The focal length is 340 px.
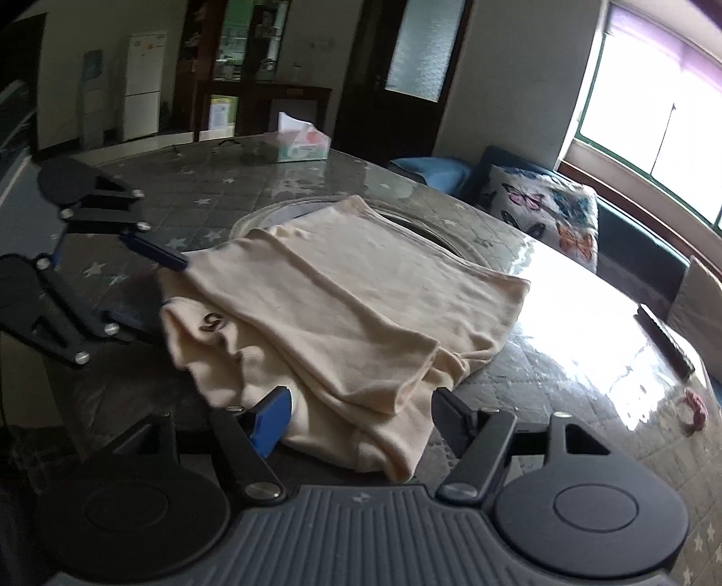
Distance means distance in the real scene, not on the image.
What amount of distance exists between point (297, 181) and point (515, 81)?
5.939 ft

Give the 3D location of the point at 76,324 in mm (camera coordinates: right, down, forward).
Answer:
(-167, 7, 143)

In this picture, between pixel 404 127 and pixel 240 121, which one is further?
pixel 240 121

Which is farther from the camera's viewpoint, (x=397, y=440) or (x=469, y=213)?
(x=469, y=213)

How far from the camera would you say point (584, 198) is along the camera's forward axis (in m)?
1.337

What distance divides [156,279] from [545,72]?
7.035ft

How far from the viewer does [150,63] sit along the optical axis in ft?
8.431

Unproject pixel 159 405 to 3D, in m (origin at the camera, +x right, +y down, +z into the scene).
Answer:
(-0.126, 0.058, 0.177)

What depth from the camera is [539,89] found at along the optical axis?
4.667ft

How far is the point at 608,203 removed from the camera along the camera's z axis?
1453mm

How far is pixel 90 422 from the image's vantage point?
5.93 inches

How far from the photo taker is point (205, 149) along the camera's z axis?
0.622 metres

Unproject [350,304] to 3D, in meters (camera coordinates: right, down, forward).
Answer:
(-0.009, -0.006, 0.269)

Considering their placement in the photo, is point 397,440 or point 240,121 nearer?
point 397,440

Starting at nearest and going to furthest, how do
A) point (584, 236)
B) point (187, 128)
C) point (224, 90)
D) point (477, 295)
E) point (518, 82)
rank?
point (477, 295) < point (584, 236) < point (518, 82) < point (224, 90) < point (187, 128)

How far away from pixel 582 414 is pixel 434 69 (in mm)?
2632

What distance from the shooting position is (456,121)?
5.956 ft

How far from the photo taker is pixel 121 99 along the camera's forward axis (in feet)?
8.694

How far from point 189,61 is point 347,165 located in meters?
4.470

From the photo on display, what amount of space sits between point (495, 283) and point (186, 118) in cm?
476.7

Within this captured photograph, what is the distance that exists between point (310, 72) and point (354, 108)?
1.672ft

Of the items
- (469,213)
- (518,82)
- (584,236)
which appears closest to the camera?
(469,213)

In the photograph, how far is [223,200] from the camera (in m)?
0.419
